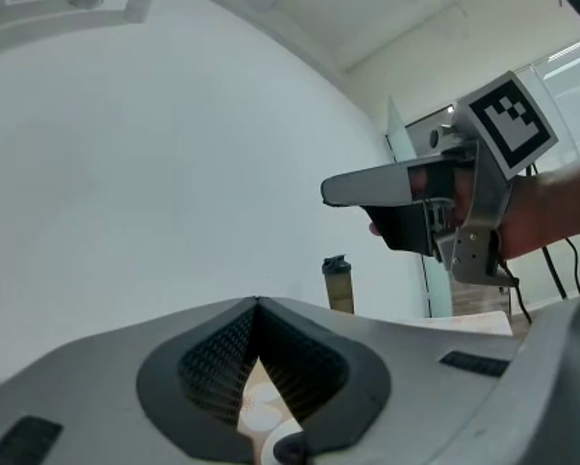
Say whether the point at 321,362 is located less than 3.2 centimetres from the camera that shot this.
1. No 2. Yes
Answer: 1. No
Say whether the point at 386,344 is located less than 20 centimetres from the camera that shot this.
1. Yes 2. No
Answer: 1. Yes
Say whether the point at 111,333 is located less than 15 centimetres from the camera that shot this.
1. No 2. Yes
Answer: 2. Yes
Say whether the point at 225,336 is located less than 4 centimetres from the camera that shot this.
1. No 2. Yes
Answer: 1. No
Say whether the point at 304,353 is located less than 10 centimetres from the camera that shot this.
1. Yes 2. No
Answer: 1. Yes
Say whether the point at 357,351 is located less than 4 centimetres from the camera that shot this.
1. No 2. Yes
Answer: 1. No
